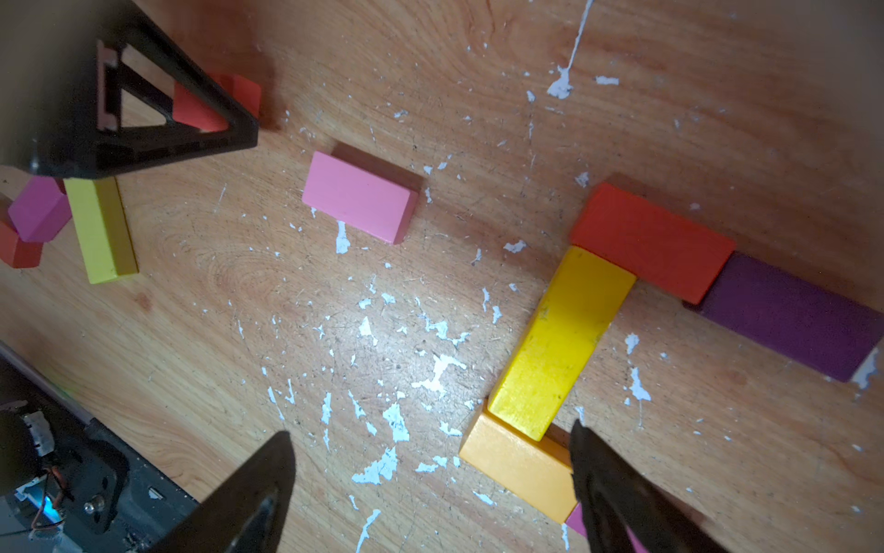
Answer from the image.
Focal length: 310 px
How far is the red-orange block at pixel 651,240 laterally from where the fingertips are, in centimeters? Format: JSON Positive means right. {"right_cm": 9.6}
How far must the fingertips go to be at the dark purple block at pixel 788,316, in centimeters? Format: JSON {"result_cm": 15.3}
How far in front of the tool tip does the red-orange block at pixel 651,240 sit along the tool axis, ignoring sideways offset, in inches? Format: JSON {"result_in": 2.6}
